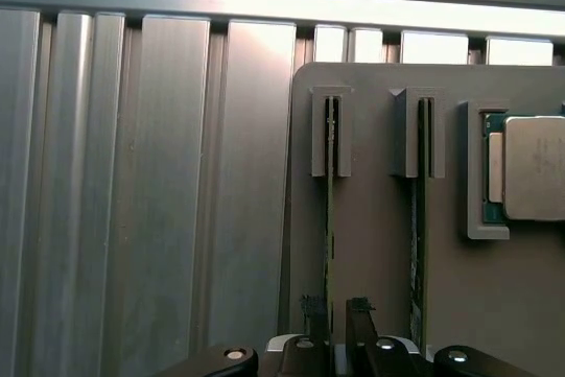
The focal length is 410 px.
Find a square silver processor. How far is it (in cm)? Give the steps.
Position in the image: (548, 150)
Edges: (549, 117), (549, 220)
Size in the image = 220 − 117 = 103 px
Physical size ≈ 4.2 cm
Distance from the camera = focal length × physical size / size in the image = 410 × 4.2 / 103 = 16.7 cm
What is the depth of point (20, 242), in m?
0.186
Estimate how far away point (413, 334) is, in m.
0.170
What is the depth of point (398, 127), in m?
0.172
